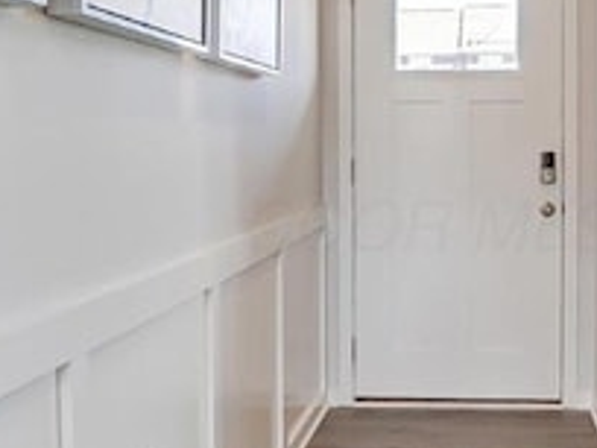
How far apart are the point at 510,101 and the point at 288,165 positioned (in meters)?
1.11

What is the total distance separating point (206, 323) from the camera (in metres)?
2.38

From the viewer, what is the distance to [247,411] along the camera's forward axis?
9.36 feet

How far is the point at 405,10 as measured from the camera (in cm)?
414

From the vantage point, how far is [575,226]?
13.3 ft

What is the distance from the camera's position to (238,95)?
2.73m

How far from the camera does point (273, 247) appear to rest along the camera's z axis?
309 centimetres

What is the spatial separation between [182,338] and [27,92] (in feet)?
2.81

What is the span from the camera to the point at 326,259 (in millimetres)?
4164

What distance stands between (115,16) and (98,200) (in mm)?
302

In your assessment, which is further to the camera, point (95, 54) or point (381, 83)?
point (381, 83)

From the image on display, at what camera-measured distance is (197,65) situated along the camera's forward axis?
233 cm

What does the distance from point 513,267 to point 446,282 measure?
29 centimetres

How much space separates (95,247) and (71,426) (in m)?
0.29

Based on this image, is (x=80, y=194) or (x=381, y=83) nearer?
(x=80, y=194)

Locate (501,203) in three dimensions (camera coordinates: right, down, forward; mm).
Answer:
(839, -84, 4101)

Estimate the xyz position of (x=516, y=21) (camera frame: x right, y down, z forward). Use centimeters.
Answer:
(89, -82, 405)

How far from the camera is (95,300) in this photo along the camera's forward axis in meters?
1.69

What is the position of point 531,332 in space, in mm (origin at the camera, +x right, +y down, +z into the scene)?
(965, 448, 4117)

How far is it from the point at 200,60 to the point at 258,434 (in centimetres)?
119

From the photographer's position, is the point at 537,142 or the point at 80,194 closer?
the point at 80,194
